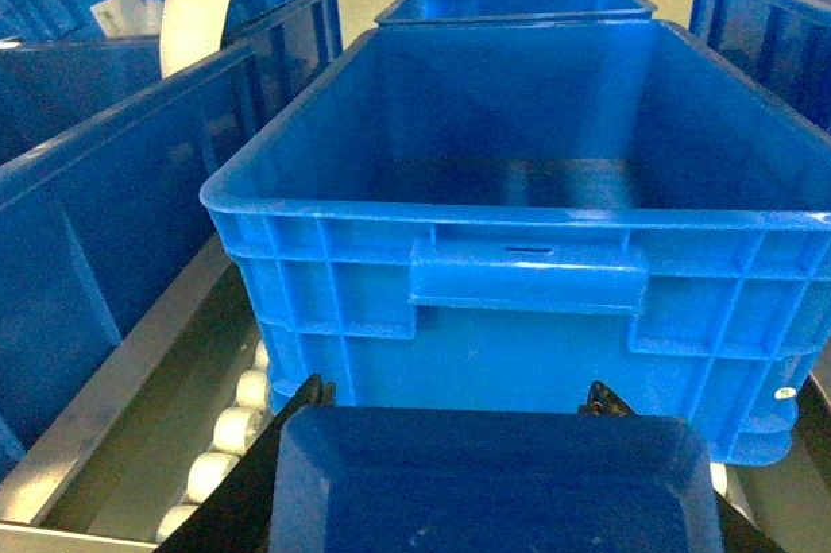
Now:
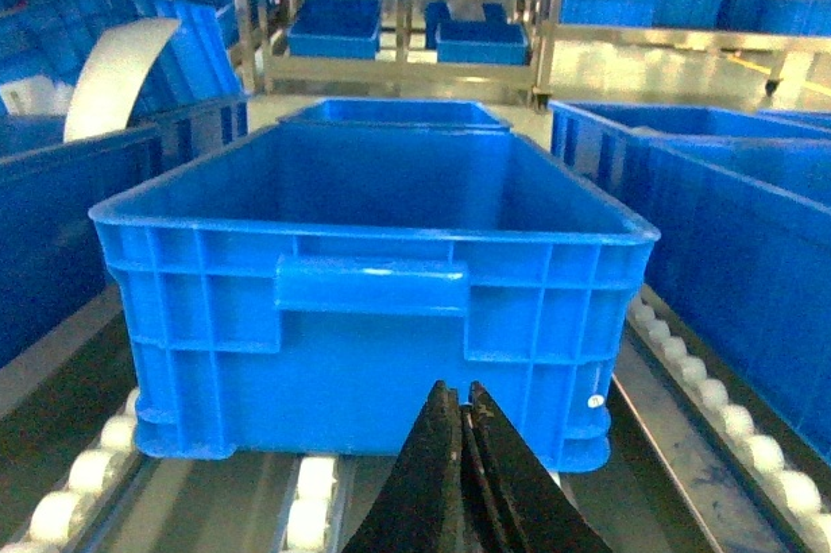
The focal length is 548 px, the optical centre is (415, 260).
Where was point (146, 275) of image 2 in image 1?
[267, 262]
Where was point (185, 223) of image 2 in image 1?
[305, 210]
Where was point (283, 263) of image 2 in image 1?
[420, 253]
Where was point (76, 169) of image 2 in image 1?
[177, 106]
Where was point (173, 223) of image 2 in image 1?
[291, 210]
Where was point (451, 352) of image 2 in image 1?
[611, 343]
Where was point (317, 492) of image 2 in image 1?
hidden
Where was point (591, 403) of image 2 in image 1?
[779, 395]
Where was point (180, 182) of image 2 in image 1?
[287, 131]
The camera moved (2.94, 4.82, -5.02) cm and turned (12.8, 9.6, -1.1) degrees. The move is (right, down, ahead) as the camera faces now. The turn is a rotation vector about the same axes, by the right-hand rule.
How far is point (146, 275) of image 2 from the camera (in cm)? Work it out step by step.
Match in image 1: (267, 262)
Lens distortion: small
Corrected for the turn = (267, 262) rotated by (-12.8, -9.6, 1.1) degrees = (156, 387)
Shift in y = 387 − 275 = 112 px
Pixels from centre = 387 − 260 = 127 px
Depth = (focal length × move down − pixels from centre × move ahead) / shift = (548 × 4.82 − 127 × (-5.02)) / 112 = (2641.36 − (-637.54)) / 112 = 3278.9 / 112 = 29.3 cm
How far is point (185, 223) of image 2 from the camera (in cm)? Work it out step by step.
Match in image 1: (305, 210)
Lens distortion: small
Corrected for the turn = (305, 210) rotated by (-12.8, -9.6, 1.1) degrees = (204, 331)
Shift in y = 331 − 223 = 108 px
Pixels from centre = 331 − 260 = 71 px
Depth = (focal length × move down − pixels from centre × move ahead) / shift = (548 × 4.82 − 71 × (-5.02)) / 108 = (2641.36 − (-356.42)) / 108 = 2997.78 / 108 = 27.8 cm
